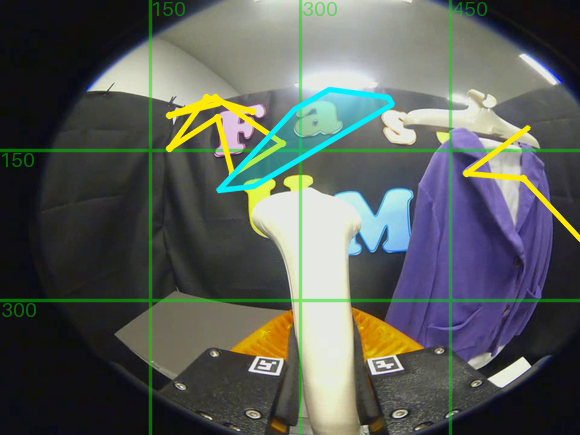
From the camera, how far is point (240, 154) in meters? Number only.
0.865
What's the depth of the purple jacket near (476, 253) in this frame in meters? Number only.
0.208
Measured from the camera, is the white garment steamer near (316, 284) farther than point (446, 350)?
yes
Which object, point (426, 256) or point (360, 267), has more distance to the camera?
point (360, 267)
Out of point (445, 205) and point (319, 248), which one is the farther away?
point (445, 205)
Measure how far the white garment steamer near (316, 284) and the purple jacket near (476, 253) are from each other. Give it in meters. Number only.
0.298
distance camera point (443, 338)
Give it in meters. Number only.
0.208
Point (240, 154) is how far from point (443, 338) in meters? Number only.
1.016
